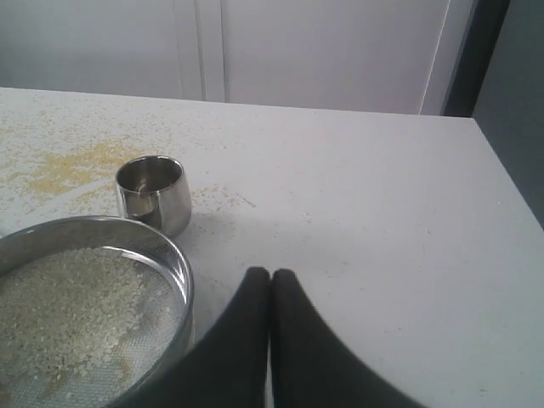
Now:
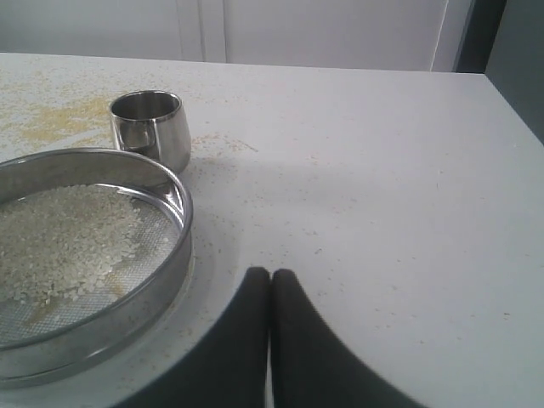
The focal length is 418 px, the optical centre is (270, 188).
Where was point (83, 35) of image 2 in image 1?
[84, 60]
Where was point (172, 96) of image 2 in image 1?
[175, 162]
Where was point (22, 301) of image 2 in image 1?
[35, 376]
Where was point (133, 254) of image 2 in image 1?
[138, 325]
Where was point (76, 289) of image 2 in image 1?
[84, 363]
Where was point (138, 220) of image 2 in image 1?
[142, 287]
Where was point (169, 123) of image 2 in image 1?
[171, 191]
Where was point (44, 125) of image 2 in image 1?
[49, 175]
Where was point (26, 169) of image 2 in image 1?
[35, 237]
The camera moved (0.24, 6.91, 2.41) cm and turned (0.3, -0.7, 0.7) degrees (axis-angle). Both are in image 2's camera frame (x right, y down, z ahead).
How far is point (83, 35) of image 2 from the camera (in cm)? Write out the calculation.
Same point in image 1: (84, 60)
Lens distortion: small
Corrected for the turn = (84, 60) rotated by (-0.3, 0.7, -0.7) degrees = (89, 65)
Shift in y = 65 - 35 = 30 px
Pixels from centre = 65 - 188 = -123 px
Depth = (focal length · move down - pixels from centre · move ahead) / shift = (418 · 6.91 - (-123) · 2.41) / 30 = (2888.38 - (-296.43)) / 30 = 3184.81 / 30 = 106.2 cm
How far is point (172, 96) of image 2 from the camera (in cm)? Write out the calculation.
Same point in image 1: (175, 162)
Lens distortion: small
Corrected for the turn = (175, 162) rotated by (-0.3, 0.7, -0.7) degrees = (180, 165)
Shift in y = 165 - 96 = 69 px
Pixels from centre = 165 - 188 = -23 px
Depth = (focal length · move down - pixels from centre · move ahead) / shift = (418 · 6.91 - (-23) · 2.41) / 69 = (2888.38 - (-55.43)) / 69 = 2943.81 / 69 = 42.7 cm
